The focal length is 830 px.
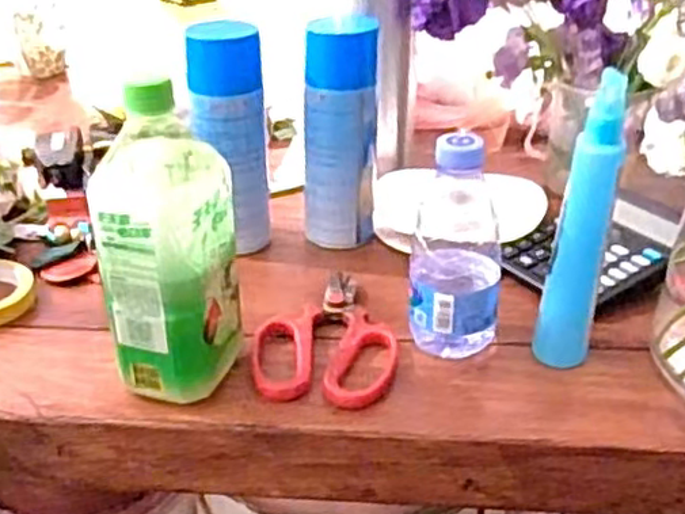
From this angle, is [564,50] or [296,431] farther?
[564,50]

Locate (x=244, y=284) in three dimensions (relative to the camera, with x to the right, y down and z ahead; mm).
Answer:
(-87, 25, 730)

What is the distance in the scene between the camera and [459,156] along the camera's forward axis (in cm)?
57.1

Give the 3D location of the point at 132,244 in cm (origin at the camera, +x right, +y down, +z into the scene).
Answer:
(-13.0, -0.7, 50.7)

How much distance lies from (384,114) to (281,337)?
0.339 metres

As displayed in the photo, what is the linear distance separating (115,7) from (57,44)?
100 millimetres

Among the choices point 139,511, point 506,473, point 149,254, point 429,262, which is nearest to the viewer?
point 149,254

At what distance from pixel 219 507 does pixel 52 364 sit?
24.7 cm

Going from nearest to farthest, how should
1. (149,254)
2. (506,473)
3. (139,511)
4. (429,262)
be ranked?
1. (149,254)
2. (506,473)
3. (429,262)
4. (139,511)

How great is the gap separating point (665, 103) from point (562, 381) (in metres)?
0.341

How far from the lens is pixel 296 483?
57.7 centimetres

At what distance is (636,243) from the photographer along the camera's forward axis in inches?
28.40

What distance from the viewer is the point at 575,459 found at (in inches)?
21.78

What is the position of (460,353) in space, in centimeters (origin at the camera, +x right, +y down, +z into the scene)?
(8.9, 7.4, 62.8)

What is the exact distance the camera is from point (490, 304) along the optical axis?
1.998ft

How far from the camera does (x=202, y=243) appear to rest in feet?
1.717

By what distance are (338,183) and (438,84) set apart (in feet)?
1.448

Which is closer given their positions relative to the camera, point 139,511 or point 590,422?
point 590,422

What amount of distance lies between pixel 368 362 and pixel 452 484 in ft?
0.352

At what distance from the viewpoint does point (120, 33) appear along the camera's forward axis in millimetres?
1220

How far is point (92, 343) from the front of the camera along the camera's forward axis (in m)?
0.642

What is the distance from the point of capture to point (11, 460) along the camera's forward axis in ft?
1.895

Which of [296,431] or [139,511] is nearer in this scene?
[296,431]
